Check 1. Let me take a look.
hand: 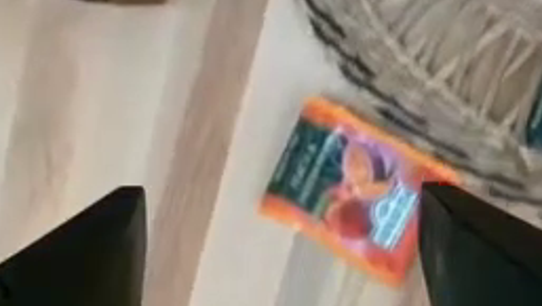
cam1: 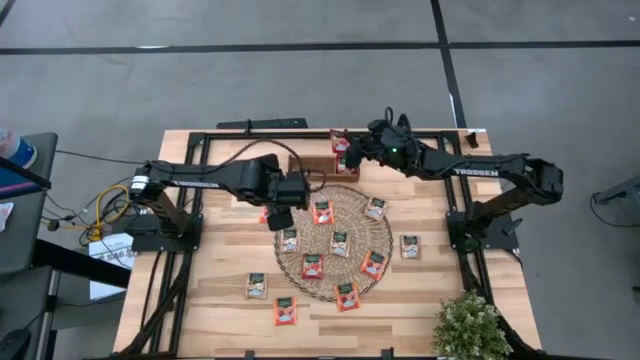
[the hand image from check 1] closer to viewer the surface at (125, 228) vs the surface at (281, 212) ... The surface at (125, 228).
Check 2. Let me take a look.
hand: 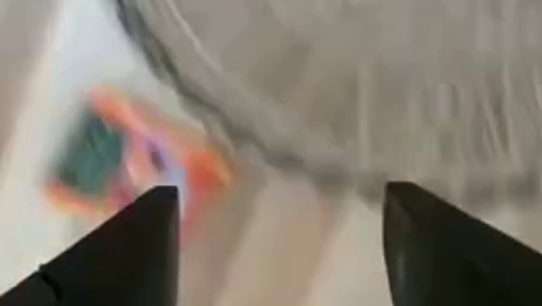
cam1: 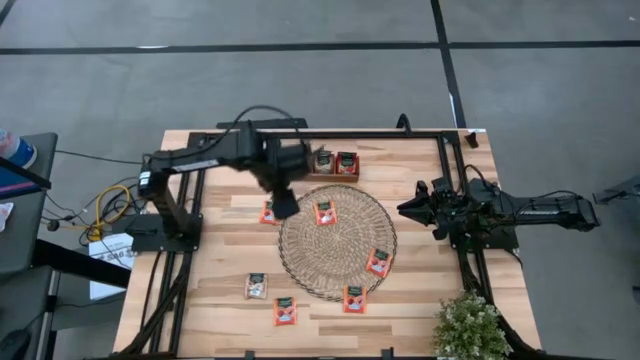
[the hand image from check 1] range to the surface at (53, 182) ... 38 centimetres.
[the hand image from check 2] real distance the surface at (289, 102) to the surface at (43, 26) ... 13 centimetres.
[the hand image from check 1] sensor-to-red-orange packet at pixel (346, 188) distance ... 33 centimetres.
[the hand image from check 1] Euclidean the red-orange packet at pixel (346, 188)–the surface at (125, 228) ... 24 centimetres.
